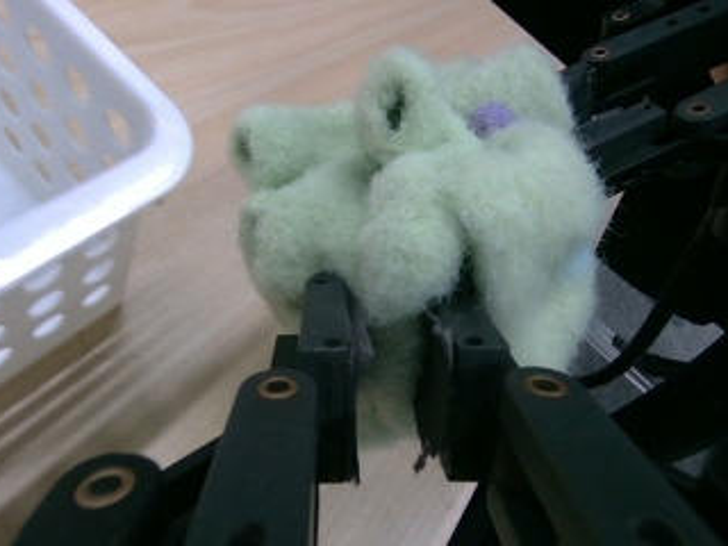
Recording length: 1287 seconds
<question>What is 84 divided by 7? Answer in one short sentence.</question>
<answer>84 divided by 7 is 12.</answer>
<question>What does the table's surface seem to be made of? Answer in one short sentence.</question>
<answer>It seems to be made of wood or a wood-look laminate.</answer>
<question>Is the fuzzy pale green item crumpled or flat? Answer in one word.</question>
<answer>Crumpled</answer>
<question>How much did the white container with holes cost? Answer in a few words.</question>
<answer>Can't tell from the photo.</answer>
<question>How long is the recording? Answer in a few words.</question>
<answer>1287 seconds</answer>
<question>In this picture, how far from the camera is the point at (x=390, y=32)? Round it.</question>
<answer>approx. 33 centimetres</answer>
